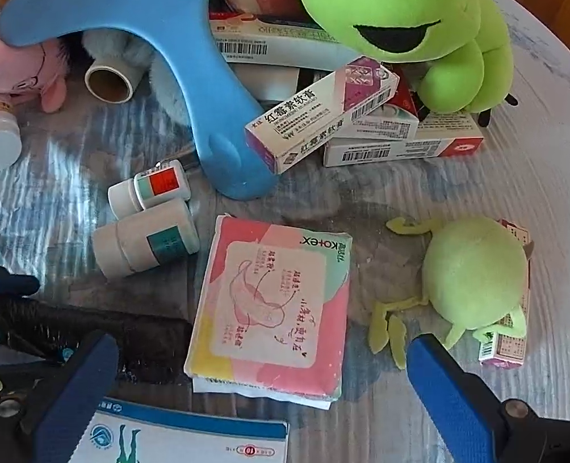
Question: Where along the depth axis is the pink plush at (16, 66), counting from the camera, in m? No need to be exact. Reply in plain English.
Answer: The z-distance from the camera to the pink plush at (16, 66) is 0.19 m.

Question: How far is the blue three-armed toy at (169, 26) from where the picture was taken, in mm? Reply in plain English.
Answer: In this image, the depth of the blue three-armed toy at (169, 26) is roughly 185 mm.

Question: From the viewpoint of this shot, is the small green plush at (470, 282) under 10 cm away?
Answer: nope

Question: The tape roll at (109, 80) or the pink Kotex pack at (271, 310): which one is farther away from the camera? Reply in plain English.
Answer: Of the tape roll at (109, 80) and the pink Kotex pack at (271, 310), the more remote from the camera is the tape roll.

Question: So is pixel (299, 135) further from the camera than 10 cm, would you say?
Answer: yep

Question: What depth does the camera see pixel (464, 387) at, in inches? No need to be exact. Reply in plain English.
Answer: From the lens, pixel (464, 387) is about 3 in away.

